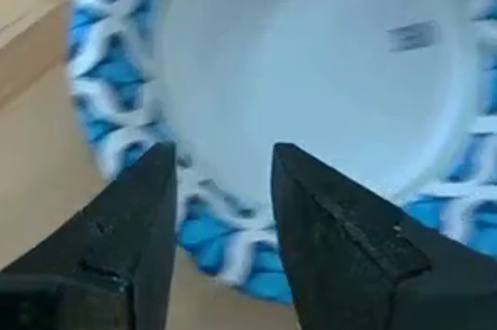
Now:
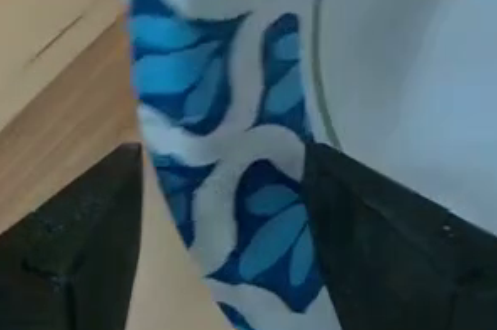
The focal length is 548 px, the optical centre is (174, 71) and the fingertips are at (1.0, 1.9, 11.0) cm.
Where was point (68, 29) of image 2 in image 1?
[12, 24]
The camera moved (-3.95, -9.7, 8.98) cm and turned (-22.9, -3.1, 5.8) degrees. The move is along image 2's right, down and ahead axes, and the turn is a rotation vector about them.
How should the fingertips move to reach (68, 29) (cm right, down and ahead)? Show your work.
Match in image 1: (12, 24)
Lens distortion: small
With the camera's turn undone = (12, 24) rotated by (22.9, 3.1, -5.8) degrees = (11, -197)
Shift in y = -197 - 29 = -226 px
Pixels from centre = -197 - 71 = -268 px
Depth = (focal length × move down - pixels from centre × move ahead) / shift = (548 × (-9.7) - (-268) × 8.98) / (-226) = (-5315.6 - (-2406.64)) / (-226) = -2908.96 / (-226) = 12.9 cm
Right of the camera = (x - centre x) × depth / focal length = (68 - 174) × 12.9 / 548 = -2.5 cm
Down from the camera = (y - centre y) × depth / focal length = (29 - 71) × 12.9 / 548 = -1.0 cm
From the fingertips = (right, down, depth) - fingertips = (-2.5, -1.0, 12.9) - (1.0, 1.9, 11.0) = (-3.5, -2.9, 1.9) cm
Would the fingertips close on that exact spot? no
